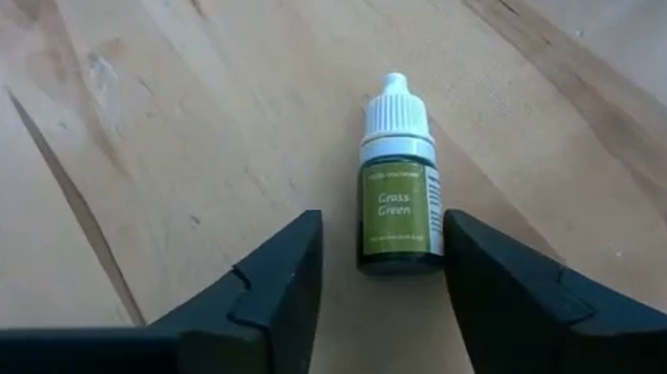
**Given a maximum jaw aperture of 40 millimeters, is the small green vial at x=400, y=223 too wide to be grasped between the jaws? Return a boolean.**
False

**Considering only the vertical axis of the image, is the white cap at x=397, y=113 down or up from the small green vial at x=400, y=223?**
up

